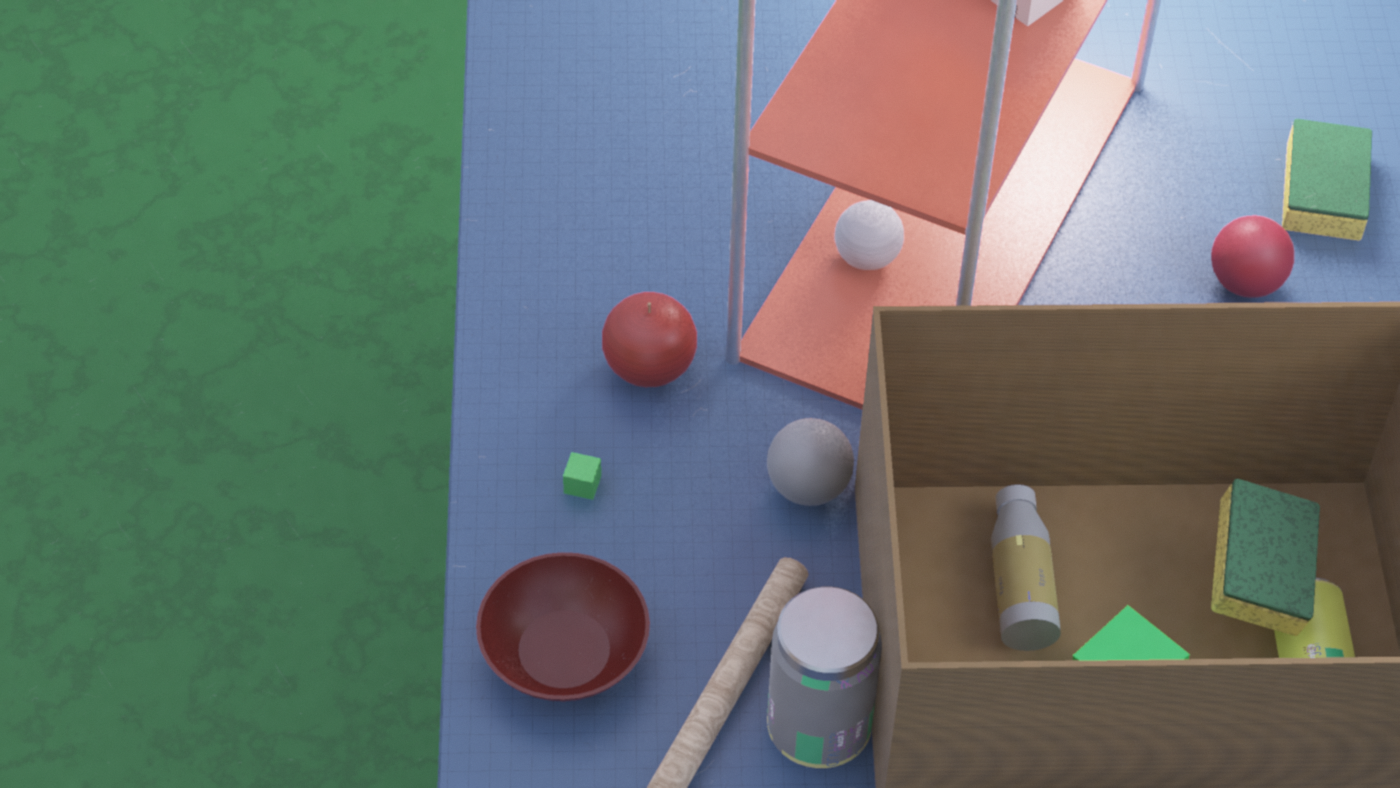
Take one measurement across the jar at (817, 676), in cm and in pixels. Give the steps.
Real span ≈ 7.4 cm
Edge pixels: (770, 673), (877, 681)
Apparent span = sqrt((877 - 770)^2 + (681 - 673)^2) = 107 px
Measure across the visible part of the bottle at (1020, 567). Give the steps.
Real span ≈ 4.3 cm
Edge pixels: (994, 571), (1052, 564)
Apparent span = sqrt((1052 - 994)^2 + (571 - 564)^2) = 58 px
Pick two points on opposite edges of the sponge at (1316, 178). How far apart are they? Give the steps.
Real span ≈ 6.9 cm
Edge pixels: (1285, 176), (1369, 182)
Apparent span = sqrt((1369 - 1285)^2 + (182 - 176)^2) = 84 px
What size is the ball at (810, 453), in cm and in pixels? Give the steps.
Real span ≈ 6.6 cm
Edge pixels: (810, 418), (810, 505)
Apparent span = 505 - 418 = 87 px
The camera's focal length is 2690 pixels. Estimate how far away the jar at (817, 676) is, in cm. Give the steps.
Depth = focal length * real span / apparent span = 2690 * 7.4 / 107 = 186.0 cm
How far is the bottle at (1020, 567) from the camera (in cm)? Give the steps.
Depth = focal length * real span / apparent span = 2690 * 4.3 / 58 = 199.4 cm
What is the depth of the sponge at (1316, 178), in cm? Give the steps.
Depth = focal length * real span / apparent span = 2690 * 6.9 / 84 = 221.0 cm
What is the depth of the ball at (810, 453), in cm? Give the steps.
Depth = focal length * real span / apparent span = 2690 * 6.6 / 87 = 204.1 cm
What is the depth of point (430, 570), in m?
2.77
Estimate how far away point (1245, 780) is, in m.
1.86
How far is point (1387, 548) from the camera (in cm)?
202.6
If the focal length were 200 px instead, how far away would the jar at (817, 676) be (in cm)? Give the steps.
Depth = focal length * real span / apparent span = 200 * 7.4 / 107 = 13.8 cm
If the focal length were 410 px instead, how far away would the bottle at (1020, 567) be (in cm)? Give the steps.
Depth = focal length * real span / apparent span = 410 * 4.3 / 58 = 30.4 cm
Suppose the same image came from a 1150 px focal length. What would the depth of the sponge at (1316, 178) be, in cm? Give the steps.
Depth = focal length * real span / apparent span = 1150 * 6.9 / 84 = 94.5 cm
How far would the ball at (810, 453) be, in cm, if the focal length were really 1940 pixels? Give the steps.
Depth = focal length * real span / apparent span = 1940 * 6.6 / 87 = 147.2 cm
